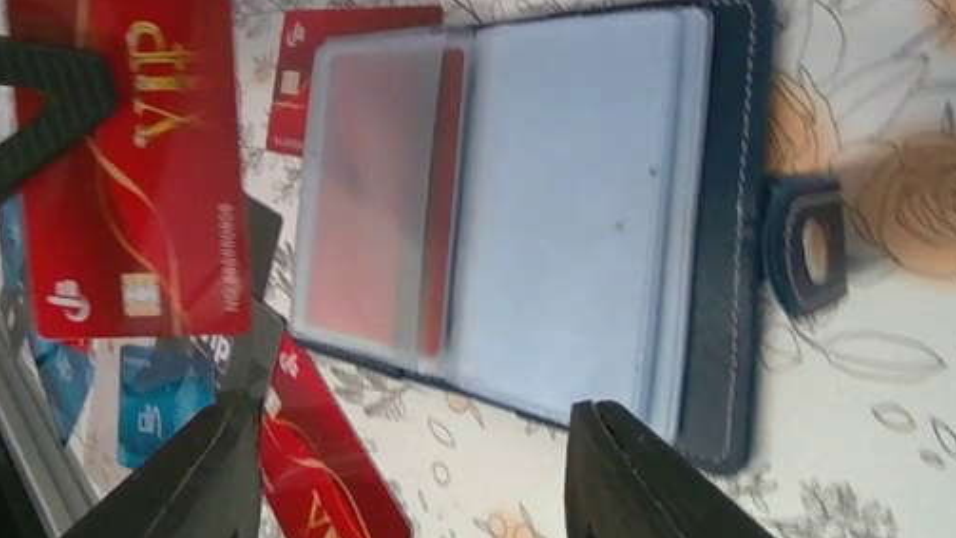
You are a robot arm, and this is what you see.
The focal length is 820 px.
If this photo were mirrored left to right, would the red card at <137, 204> end up on the left half? no
Tapping the red card at <137, 204> on its left edge sends it which way, toward the centre or away from the centre of the image? toward the centre
